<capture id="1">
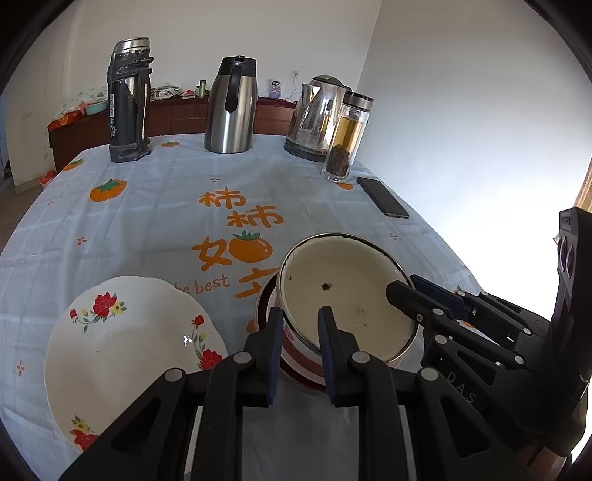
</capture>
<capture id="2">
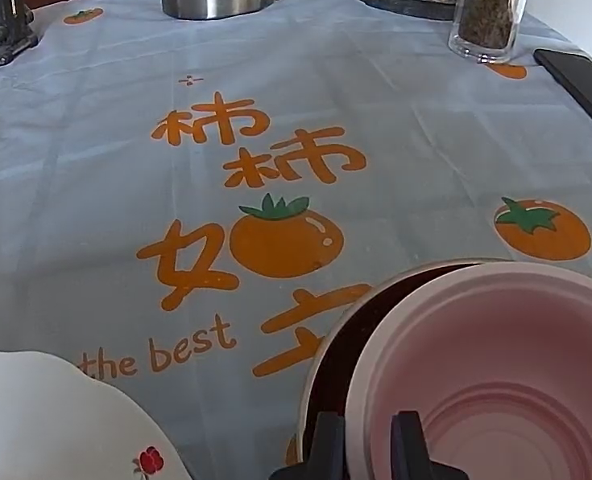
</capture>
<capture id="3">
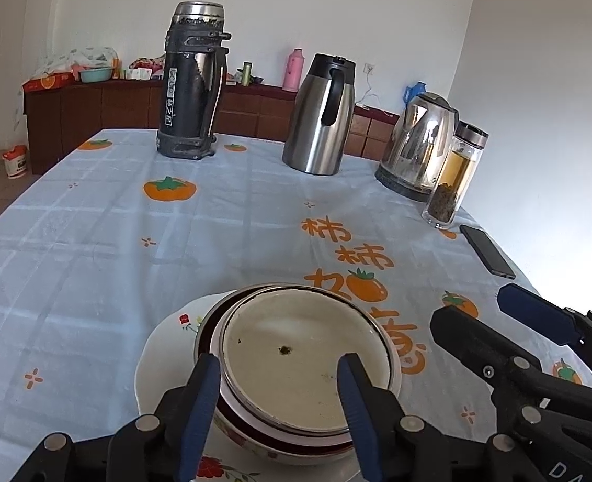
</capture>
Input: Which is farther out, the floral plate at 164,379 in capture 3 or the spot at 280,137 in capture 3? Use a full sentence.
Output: Between the floral plate at 164,379 in capture 3 and the spot at 280,137 in capture 3, the one lying at greater depth is the spot at 280,137 in capture 3.
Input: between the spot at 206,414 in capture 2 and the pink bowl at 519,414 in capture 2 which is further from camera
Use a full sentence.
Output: Looking at the spot at 206,414 in capture 2 and the pink bowl at 519,414 in capture 2, the one further back is the spot at 206,414 in capture 2.
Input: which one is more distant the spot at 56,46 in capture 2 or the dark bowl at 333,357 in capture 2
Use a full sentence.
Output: As for the spot at 56,46 in capture 2 and the dark bowl at 333,357 in capture 2, the farther away is the spot at 56,46 in capture 2.
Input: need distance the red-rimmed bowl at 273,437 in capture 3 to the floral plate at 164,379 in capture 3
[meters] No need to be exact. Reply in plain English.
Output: Straight-line distance, the red-rimmed bowl at 273,437 in capture 3 to the floral plate at 164,379 in capture 3: 0.09 m.
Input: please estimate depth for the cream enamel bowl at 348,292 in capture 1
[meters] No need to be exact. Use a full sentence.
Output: The distance between the lens and the cream enamel bowl at 348,292 in capture 1 is 0.18 m.
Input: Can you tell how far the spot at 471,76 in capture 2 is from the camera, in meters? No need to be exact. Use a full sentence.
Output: The spot at 471,76 in capture 2 is at a depth of 0.40 m.
